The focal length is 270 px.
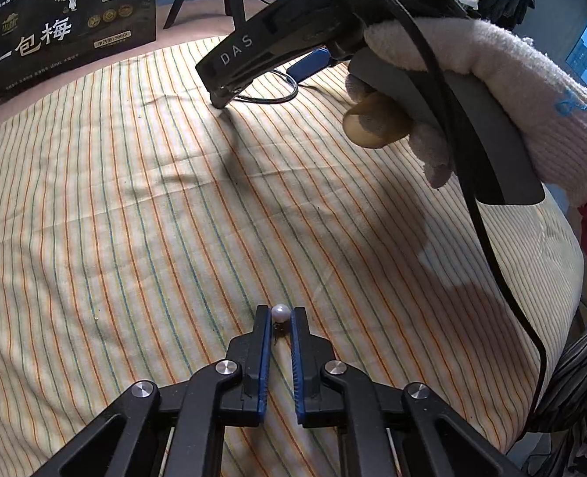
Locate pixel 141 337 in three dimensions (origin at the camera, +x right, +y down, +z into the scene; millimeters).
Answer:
(-67, 44, 100)

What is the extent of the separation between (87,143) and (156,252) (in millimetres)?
107

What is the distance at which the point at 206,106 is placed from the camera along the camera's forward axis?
176 millimetres

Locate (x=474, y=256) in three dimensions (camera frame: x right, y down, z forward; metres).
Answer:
(0.135, 0.012, 0.169)

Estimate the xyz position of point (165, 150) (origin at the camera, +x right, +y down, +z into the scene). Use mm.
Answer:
(-78, -55, 148)

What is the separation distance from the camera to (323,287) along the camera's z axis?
131mm

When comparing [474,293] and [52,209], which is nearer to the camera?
[52,209]

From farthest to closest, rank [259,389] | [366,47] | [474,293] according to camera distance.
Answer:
1. [474,293]
2. [366,47]
3. [259,389]

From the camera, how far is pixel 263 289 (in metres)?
0.123

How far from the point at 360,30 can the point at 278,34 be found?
3.6cm

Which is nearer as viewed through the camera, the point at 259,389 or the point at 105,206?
the point at 259,389

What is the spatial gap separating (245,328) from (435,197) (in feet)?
0.541

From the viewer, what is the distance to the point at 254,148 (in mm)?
163

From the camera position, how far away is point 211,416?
52 millimetres

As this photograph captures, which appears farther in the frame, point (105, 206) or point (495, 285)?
point (495, 285)

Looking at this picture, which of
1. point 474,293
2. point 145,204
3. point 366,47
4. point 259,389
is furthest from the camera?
point 474,293

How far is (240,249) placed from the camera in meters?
0.130

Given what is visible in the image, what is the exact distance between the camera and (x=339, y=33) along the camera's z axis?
94mm

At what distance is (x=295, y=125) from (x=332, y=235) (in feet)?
0.295

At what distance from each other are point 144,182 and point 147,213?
22 millimetres

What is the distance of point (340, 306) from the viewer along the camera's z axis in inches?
5.03

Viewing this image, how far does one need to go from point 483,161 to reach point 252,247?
12.0 cm

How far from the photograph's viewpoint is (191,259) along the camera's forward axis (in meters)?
0.122
